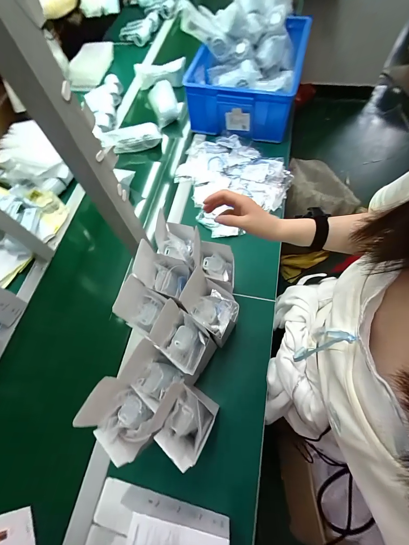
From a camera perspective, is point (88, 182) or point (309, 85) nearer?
point (88, 182)

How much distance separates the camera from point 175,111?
2.978 feet

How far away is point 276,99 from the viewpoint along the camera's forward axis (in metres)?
0.736

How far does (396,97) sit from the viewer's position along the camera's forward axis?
6.654 feet

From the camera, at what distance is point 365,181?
1.652 metres

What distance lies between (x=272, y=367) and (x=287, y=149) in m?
0.693

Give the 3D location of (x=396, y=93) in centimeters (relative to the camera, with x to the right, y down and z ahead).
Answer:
(155.8, -145.2, 199.1)

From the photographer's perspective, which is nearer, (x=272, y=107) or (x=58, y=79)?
(x=58, y=79)

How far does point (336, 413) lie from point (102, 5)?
1.506 metres

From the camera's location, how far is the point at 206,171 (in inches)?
31.43

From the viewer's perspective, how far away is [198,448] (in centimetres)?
38.0

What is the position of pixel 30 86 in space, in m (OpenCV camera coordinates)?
(-0.167, -0.178, 0.235)

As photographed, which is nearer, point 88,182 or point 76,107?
point 76,107

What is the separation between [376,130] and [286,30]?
1.784 m

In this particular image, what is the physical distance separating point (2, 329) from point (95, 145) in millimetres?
566

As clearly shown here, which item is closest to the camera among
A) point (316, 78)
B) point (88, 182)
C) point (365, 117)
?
point (88, 182)

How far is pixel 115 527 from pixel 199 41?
1335 millimetres

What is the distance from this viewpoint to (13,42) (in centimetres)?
20.2

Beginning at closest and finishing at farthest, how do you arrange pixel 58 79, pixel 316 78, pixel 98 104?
1. pixel 58 79
2. pixel 98 104
3. pixel 316 78

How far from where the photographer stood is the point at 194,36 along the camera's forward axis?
0.824 meters

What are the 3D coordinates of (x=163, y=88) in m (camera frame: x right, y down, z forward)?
(-0.162, -0.737, 0.981)

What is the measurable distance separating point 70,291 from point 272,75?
1044 mm

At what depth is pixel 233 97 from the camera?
74.0 cm
